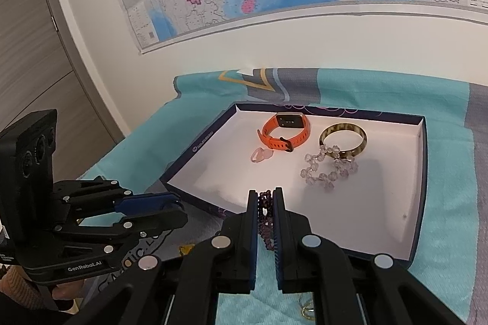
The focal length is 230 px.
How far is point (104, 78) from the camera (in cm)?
111.6
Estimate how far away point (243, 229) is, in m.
0.09
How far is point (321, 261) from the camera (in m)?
0.07
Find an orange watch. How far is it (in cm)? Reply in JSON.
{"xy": [285, 120], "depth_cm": 33.7}
